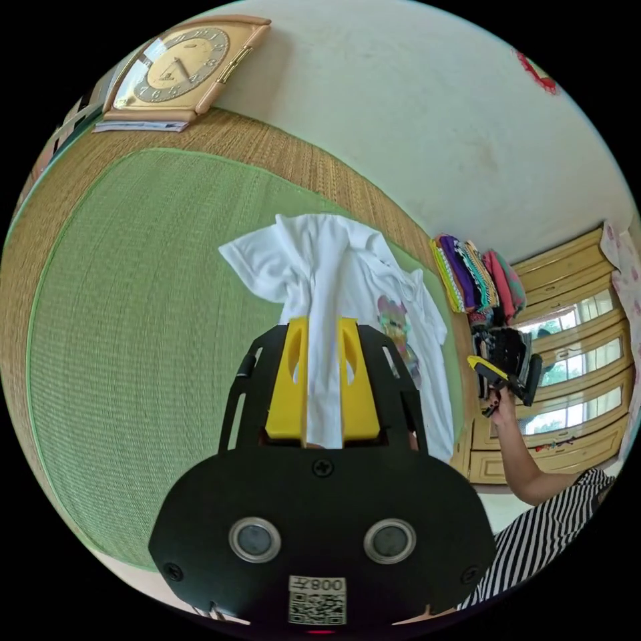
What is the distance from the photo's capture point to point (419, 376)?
16.08 inches

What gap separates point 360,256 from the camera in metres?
0.377

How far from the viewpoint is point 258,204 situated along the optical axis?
0.260 metres

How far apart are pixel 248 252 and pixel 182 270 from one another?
0.091 meters

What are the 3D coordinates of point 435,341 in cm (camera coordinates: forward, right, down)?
(49.7, 32.5, 4.5)

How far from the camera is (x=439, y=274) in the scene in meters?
0.729

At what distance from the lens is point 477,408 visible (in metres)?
0.739

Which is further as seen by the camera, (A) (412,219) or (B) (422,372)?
(A) (412,219)

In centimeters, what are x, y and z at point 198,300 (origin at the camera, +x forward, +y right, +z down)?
(18.7, -14.4, -3.0)

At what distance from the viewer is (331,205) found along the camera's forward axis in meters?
0.365

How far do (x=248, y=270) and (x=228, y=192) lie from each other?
14.9 centimetres

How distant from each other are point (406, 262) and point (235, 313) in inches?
19.89

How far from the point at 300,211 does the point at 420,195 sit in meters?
0.586

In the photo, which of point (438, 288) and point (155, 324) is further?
point (438, 288)

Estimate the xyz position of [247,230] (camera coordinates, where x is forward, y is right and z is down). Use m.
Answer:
(0.240, -0.111, -0.138)

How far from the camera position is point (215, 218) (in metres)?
0.214

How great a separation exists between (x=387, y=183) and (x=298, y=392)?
2.473ft

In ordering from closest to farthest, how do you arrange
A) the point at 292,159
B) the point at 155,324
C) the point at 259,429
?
the point at 259,429
the point at 155,324
the point at 292,159

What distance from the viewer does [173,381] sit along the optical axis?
153 millimetres

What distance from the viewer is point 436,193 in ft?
1.813

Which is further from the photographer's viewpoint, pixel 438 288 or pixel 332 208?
pixel 438 288

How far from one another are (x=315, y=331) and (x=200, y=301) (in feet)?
0.515

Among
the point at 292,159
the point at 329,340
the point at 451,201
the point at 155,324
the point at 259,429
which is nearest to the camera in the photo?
the point at 259,429
